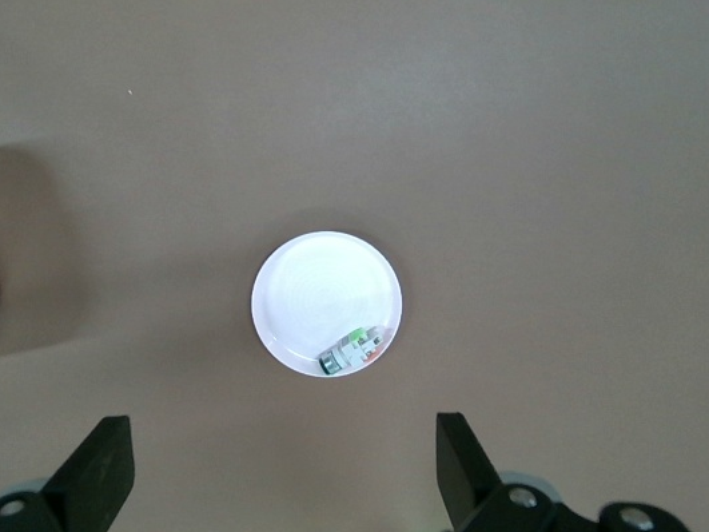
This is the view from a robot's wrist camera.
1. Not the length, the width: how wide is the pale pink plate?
18.6 centimeters
